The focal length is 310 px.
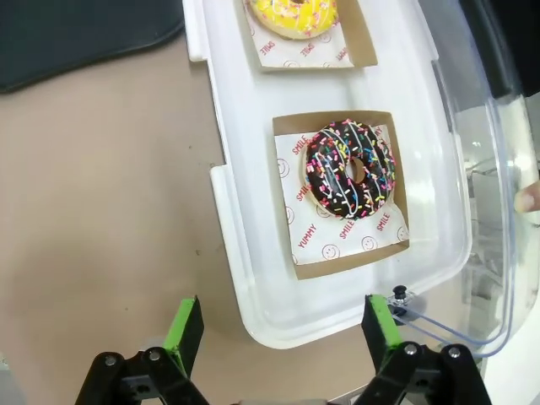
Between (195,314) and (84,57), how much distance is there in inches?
10.38

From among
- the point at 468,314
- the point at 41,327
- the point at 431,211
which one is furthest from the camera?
the point at 468,314

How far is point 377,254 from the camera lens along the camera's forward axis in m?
0.29

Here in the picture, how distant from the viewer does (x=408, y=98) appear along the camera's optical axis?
0.32 meters

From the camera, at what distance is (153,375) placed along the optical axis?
0.09 metres

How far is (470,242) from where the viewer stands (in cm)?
33.6

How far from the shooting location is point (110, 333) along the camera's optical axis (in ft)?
0.82

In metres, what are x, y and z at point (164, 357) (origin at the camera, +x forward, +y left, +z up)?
(0.096, 0.038, -0.054)

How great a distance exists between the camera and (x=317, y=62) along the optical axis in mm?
287

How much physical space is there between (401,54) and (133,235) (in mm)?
366

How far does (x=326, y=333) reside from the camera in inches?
10.88

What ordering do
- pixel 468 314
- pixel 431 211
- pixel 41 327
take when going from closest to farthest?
pixel 41 327, pixel 431 211, pixel 468 314

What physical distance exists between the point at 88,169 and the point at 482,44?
1.023 feet

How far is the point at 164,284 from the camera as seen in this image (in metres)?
0.26

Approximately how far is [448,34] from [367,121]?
0.727 feet

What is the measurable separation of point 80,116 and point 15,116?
80mm

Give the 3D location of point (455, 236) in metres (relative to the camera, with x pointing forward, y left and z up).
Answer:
(0.345, -0.241, -0.036)

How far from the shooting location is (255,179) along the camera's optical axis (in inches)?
10.84

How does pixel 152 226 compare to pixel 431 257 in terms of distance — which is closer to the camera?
pixel 152 226

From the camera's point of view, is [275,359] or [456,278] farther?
[456,278]

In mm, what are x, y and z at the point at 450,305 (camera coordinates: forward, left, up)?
(360, -254, -135)

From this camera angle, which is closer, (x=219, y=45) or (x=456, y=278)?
(x=219, y=45)

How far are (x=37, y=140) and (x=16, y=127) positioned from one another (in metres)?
0.03
